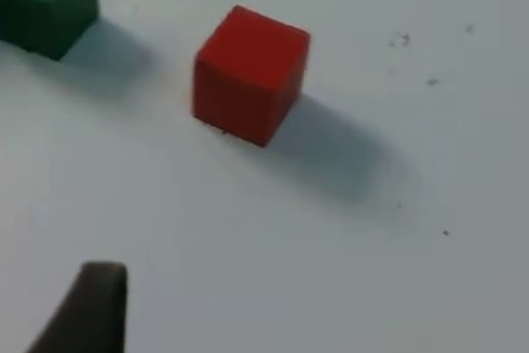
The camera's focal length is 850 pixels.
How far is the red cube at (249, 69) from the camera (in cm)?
48.5
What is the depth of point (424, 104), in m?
0.51
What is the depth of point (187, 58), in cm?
53.9
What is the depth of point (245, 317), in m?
0.42
